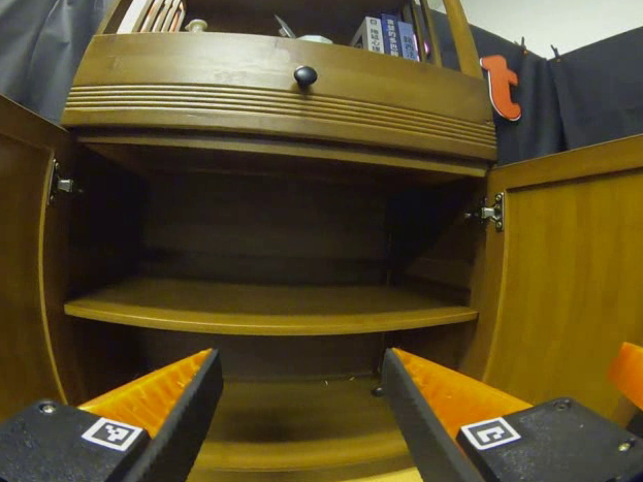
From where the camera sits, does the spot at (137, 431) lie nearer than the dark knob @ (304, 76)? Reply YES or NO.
YES

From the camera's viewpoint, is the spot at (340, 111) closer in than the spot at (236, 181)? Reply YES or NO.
YES

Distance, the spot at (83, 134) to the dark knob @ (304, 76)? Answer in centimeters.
25.0

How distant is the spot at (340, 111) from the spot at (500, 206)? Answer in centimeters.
22.8

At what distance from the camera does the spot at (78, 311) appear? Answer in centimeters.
29.1

